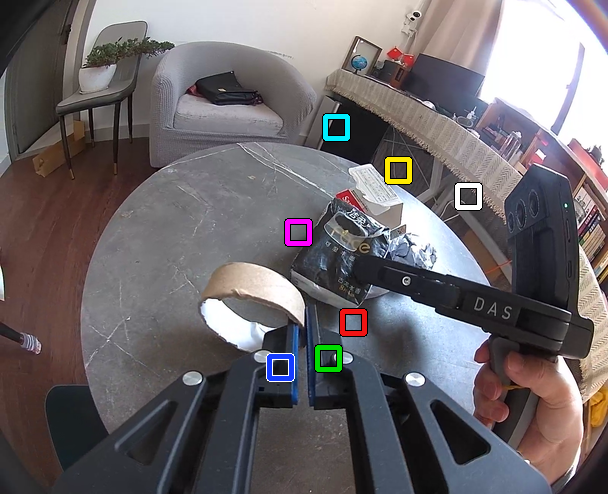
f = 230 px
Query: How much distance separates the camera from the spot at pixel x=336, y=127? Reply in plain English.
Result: Looks like 137.4 cm.
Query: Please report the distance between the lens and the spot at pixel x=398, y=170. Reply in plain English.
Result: Looks like 149.7 cm.
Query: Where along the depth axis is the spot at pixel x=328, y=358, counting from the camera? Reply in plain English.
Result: I'd estimate 8.2 cm.
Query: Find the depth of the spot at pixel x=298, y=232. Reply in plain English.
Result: Looks like 21.3 cm.
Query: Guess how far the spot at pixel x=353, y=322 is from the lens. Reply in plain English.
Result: It's about 16.7 cm away.
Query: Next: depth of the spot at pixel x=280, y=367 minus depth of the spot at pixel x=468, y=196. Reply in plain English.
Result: Close to -84.6 cm.
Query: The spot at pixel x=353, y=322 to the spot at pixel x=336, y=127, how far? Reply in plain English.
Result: Looks like 150.3 cm.
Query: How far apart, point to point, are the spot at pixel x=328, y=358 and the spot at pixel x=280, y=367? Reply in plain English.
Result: It comes to 1.8 cm.
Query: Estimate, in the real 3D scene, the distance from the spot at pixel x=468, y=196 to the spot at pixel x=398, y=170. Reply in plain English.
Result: Just about 66.2 cm.
